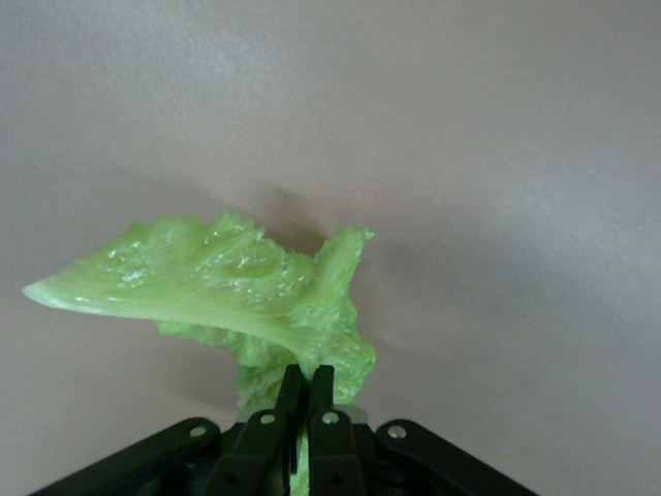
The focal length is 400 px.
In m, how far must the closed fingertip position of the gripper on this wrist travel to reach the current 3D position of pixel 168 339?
0.098

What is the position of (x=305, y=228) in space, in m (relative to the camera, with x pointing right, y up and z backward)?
(-0.015, 0.012, -0.205)

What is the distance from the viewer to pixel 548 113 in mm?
192

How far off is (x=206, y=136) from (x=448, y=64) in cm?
12.0

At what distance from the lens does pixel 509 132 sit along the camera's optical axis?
0.194 m

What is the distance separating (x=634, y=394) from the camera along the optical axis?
233 mm

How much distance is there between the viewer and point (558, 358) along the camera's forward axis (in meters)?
0.226

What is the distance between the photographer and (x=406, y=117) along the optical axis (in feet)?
0.629

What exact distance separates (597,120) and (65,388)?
1.039 feet

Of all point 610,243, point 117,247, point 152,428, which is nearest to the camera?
point 117,247

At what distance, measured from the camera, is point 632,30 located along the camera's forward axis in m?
0.184

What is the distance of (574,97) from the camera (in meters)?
0.190

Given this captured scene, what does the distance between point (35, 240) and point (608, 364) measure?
1.049 feet

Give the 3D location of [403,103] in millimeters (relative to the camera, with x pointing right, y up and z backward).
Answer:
(33, 71, -190)

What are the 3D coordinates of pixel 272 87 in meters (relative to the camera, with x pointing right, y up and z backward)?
(-0.029, 0.078, -0.187)

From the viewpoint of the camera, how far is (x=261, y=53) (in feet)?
0.603

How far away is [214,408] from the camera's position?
231 millimetres

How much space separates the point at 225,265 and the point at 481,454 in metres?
0.198

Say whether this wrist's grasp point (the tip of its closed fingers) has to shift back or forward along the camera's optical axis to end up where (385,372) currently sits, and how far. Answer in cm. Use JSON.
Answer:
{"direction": "forward", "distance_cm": 6.2}

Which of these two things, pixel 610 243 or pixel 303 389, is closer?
pixel 303 389

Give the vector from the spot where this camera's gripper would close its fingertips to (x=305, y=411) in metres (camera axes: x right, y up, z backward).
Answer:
(-0.001, 0.002, 0.013)

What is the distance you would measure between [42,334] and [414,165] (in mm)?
219

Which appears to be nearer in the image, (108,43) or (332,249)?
(332,249)

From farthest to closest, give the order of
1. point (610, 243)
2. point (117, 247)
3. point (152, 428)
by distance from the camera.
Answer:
point (152, 428) > point (610, 243) > point (117, 247)

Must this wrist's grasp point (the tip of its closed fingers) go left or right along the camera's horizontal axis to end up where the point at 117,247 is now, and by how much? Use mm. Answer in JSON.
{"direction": "left", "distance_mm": 68}

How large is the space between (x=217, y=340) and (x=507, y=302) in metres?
0.152
